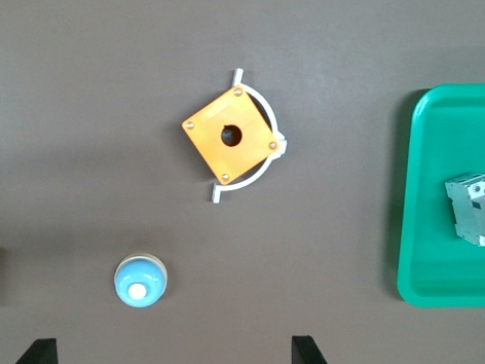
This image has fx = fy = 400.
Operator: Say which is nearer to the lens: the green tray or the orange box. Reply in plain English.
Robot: Should be the orange box.
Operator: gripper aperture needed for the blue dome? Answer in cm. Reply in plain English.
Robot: It's about 6.3 centimeters across.
